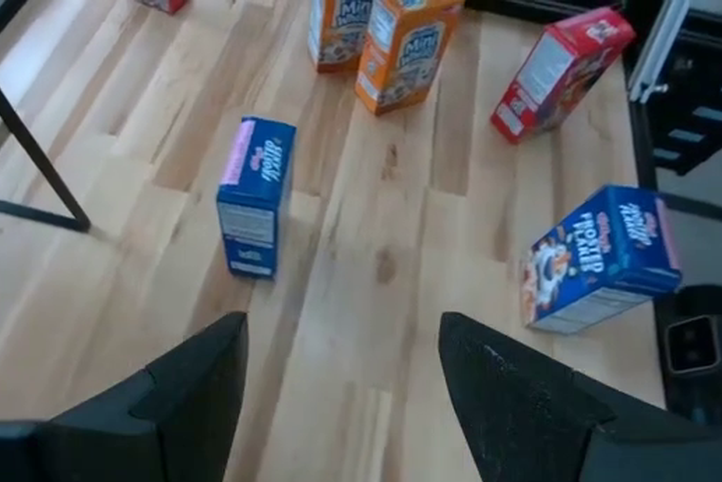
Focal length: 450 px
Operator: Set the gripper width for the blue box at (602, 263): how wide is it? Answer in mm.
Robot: Around 83 millimeters across.
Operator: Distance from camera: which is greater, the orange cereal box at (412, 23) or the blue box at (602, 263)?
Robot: The orange cereal box is deeper.
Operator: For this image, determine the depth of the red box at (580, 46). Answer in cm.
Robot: The camera is 39.1 centimeters from the red box at (580, 46).
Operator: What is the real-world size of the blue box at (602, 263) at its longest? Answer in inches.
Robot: Maybe 4.9 inches.
